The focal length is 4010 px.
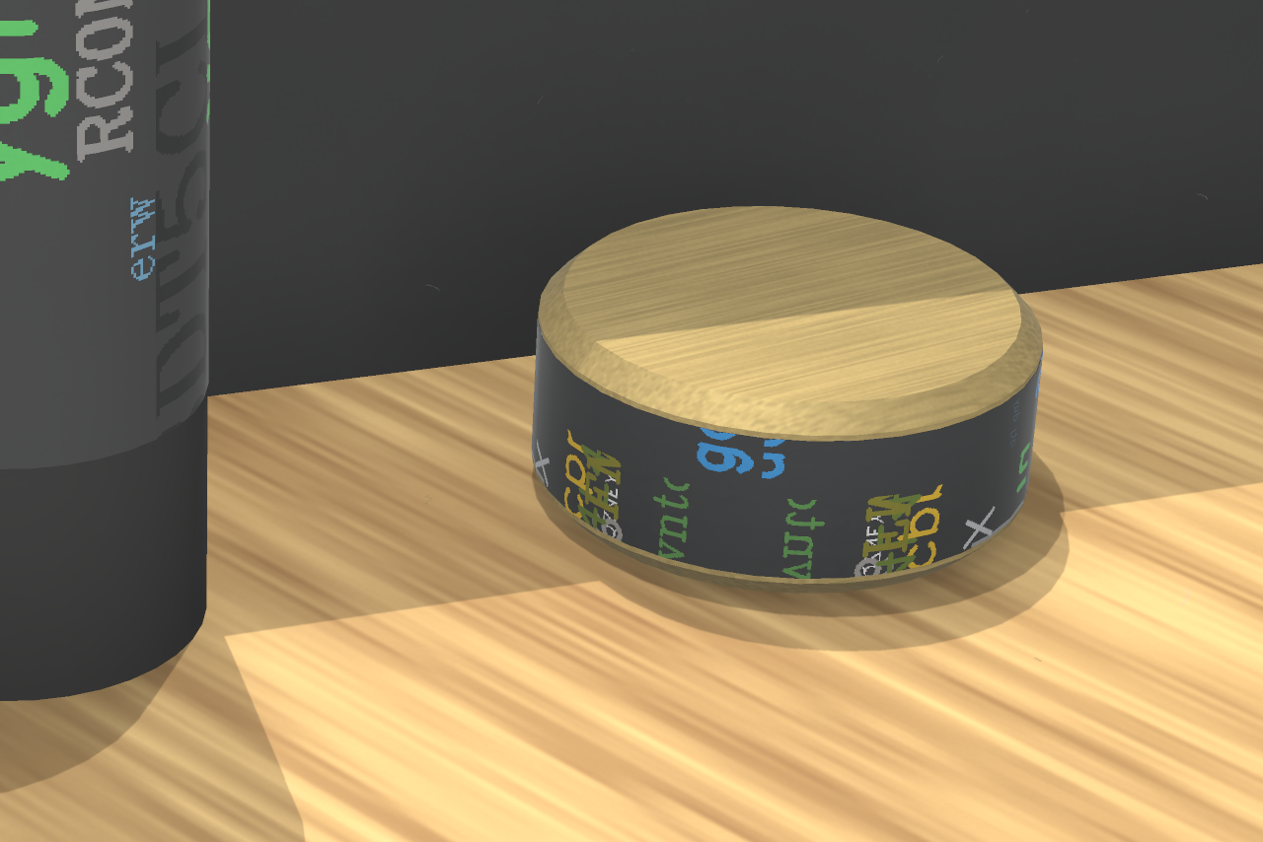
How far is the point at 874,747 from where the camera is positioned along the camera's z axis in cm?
61.3

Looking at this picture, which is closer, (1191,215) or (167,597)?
(167,597)

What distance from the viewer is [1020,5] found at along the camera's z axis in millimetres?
735

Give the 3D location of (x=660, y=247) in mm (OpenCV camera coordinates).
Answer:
(5, -30, 689)

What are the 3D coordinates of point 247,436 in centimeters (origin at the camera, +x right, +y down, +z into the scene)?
(-6.7, 0.3, 69.5)

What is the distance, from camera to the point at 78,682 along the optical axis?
24.17 inches

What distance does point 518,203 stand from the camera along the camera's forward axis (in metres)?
0.714

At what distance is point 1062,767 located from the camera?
2.004 ft

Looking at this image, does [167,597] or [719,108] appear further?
[719,108]

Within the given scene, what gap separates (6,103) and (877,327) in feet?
0.539

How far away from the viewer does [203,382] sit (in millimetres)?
616

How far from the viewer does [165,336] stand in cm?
59.9

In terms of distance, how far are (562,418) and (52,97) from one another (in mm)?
125

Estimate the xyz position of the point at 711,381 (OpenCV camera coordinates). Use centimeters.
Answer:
(1.3, -0.6, 64.4)

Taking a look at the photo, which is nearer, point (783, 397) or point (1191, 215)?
point (783, 397)

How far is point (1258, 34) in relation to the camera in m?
0.758

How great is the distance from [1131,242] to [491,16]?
14.5 cm

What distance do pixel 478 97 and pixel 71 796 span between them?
16.8 centimetres

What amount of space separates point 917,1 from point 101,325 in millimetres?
199

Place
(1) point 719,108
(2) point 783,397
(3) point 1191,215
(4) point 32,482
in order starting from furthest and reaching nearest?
(3) point 1191,215
(1) point 719,108
(2) point 783,397
(4) point 32,482

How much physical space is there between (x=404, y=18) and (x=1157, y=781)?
0.622ft

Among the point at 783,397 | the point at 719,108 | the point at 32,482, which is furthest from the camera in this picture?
the point at 719,108

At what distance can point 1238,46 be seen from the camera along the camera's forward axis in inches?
29.82
